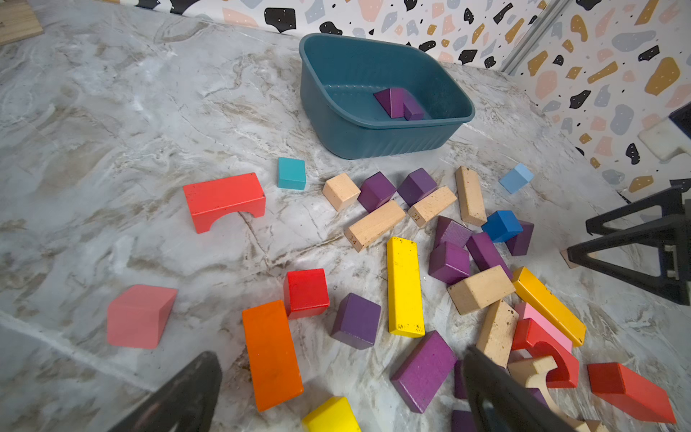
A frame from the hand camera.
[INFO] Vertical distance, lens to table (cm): 20.9
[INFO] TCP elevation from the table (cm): 10.7
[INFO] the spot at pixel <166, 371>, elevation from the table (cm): 0.0
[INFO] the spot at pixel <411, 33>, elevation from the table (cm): 2.1
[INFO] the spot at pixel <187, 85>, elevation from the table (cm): 0.0
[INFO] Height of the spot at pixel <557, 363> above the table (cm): 2.1
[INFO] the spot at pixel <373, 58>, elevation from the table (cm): 4.3
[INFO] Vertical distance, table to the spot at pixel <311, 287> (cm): 2.3
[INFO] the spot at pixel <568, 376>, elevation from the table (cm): 2.5
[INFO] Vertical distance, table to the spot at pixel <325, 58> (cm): 3.8
